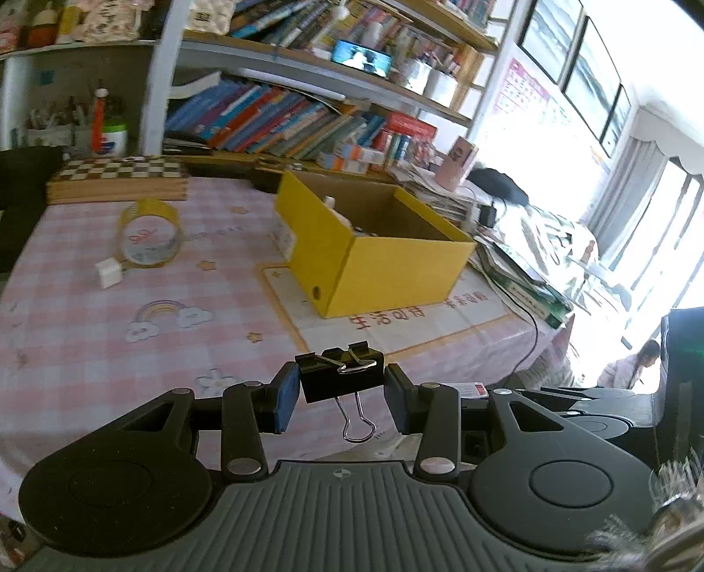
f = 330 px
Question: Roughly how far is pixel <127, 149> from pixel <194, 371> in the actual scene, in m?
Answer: approx 0.658 metres

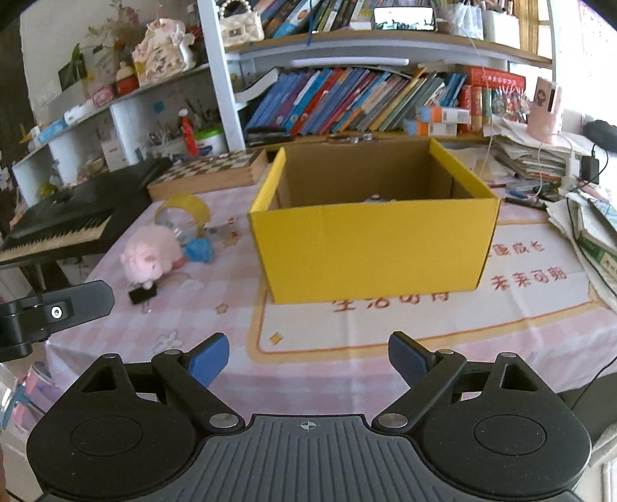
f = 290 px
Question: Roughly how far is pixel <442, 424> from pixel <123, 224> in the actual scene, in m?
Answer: approx 0.691 metres

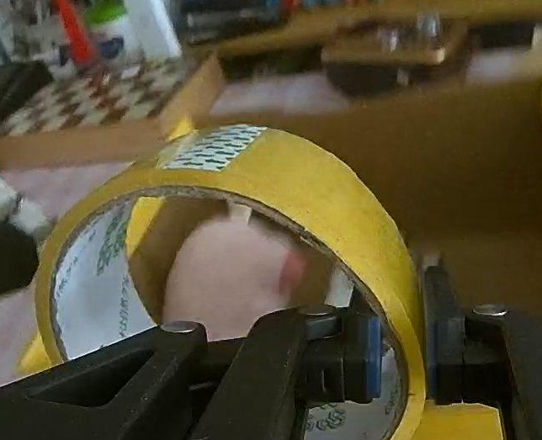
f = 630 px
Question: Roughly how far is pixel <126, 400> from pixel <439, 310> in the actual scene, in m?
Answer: approx 0.056 metres

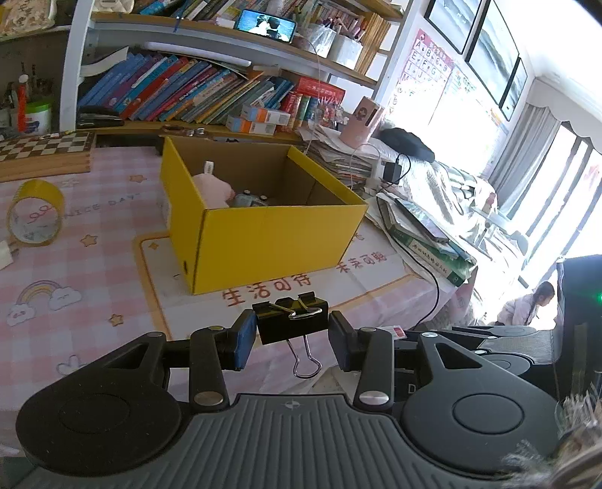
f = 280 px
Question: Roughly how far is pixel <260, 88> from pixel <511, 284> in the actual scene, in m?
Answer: approx 2.691 metres

